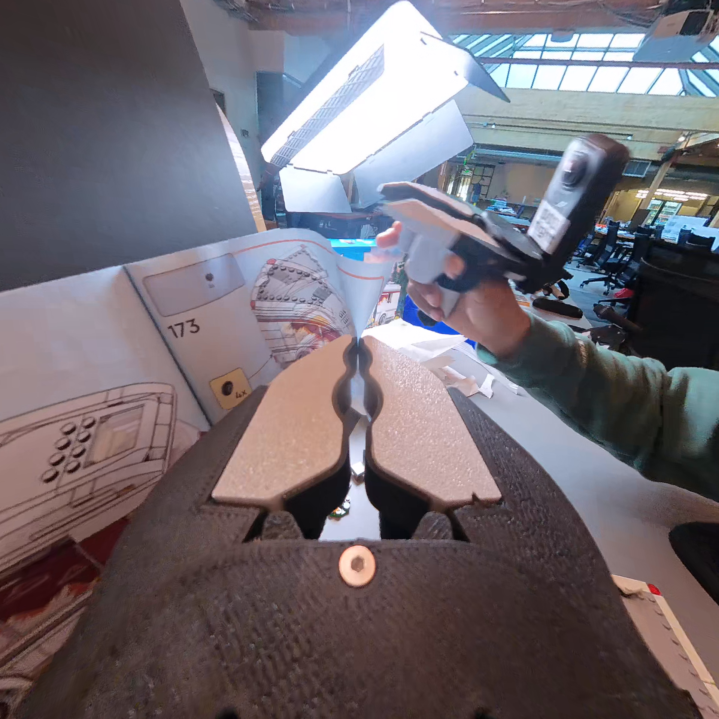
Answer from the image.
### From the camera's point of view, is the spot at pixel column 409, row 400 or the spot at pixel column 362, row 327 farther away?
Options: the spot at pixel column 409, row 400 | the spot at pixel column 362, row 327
the spot at pixel column 362, row 327

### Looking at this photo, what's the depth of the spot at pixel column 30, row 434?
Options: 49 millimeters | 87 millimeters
87 millimeters

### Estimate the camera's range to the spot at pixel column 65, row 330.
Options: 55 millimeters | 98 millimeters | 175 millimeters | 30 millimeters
98 millimeters

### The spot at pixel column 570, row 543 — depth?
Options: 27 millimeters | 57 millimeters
57 millimeters

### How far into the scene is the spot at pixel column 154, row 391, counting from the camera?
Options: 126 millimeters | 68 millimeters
126 millimeters

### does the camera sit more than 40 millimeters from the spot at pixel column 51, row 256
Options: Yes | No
Yes

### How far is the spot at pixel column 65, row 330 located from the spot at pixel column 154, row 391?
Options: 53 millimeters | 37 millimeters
37 millimeters

